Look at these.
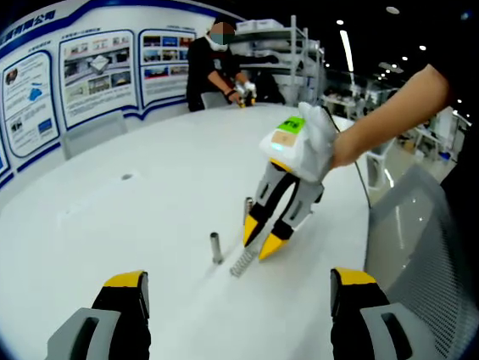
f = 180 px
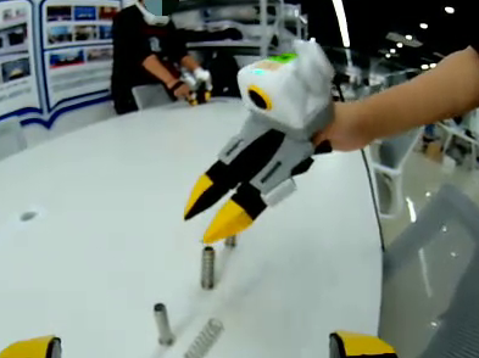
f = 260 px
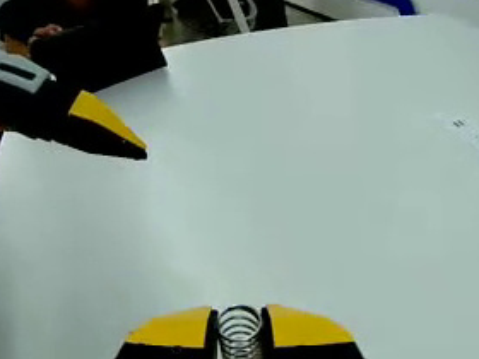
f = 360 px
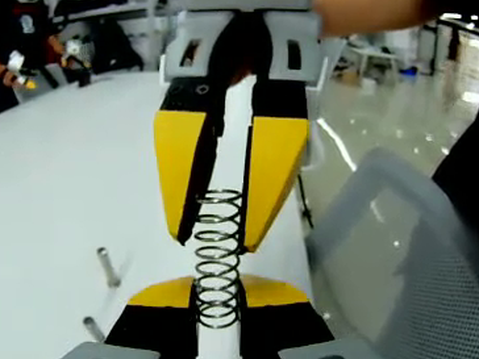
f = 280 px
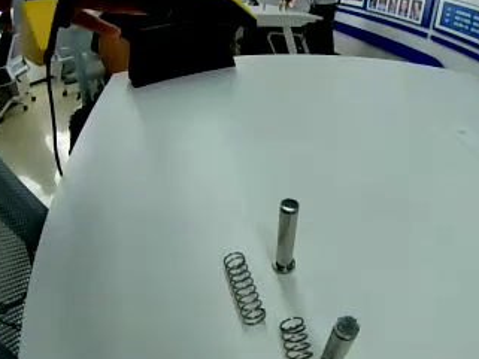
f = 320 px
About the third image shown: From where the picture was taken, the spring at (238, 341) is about 4.6 inches away.
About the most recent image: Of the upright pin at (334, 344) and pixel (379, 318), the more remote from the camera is pixel (379, 318).
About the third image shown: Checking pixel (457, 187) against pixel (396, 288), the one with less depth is pixel (396, 288).
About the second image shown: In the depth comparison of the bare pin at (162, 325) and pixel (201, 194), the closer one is the bare pin at (162, 325).
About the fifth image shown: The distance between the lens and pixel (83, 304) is 7.8 inches.
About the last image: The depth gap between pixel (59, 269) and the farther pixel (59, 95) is 124.3 inches.
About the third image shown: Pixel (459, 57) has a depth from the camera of 24.4 inches.
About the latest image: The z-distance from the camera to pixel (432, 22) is 89.1 inches.
